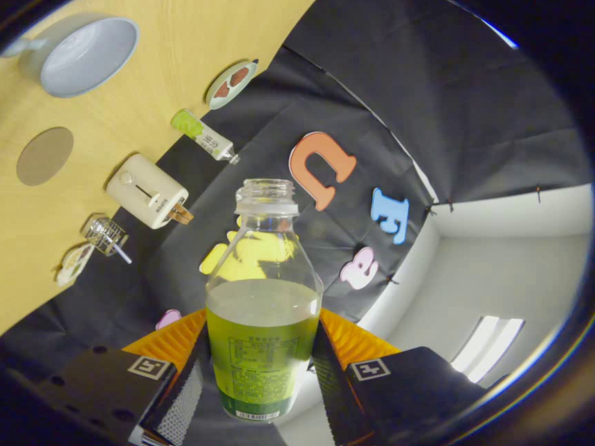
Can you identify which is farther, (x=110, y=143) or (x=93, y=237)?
(x=93, y=237)

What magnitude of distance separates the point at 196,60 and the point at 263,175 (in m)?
0.533

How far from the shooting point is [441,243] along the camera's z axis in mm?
1614

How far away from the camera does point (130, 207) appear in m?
0.397

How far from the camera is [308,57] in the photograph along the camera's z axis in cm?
74.6

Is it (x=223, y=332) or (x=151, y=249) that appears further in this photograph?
(x=151, y=249)

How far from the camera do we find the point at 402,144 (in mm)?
1060

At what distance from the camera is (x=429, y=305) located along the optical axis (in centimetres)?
136.0

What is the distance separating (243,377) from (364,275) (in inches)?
46.24

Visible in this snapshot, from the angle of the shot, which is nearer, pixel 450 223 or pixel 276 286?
pixel 276 286

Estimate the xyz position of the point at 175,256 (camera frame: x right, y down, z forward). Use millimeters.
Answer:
(-436, 142, 711)

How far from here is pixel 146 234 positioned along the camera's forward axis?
0.647 m

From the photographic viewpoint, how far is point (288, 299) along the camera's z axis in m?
0.097

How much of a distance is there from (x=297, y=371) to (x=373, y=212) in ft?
3.567

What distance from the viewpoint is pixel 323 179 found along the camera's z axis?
928mm

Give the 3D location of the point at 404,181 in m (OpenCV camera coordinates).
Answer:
(0.634, -0.268, 1.177)

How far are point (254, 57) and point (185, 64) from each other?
0.327 metres
